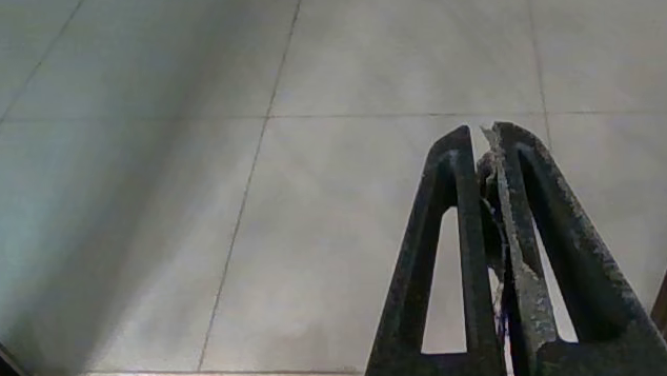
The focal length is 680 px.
Relative to the camera, point <144, 304> sits at a depth of 1.3 m.
From the viewpoint, point <287, 61> is farther than point <62, 216> by approximately 0.2 m.
Straight-line distance, point <242, 242> to point <62, 216>: 0.4 m.
Point <144, 304> and point <543, 97> are 0.9 m apart.
Judging by eye, point <98, 270> is 1.3 m from the camera.
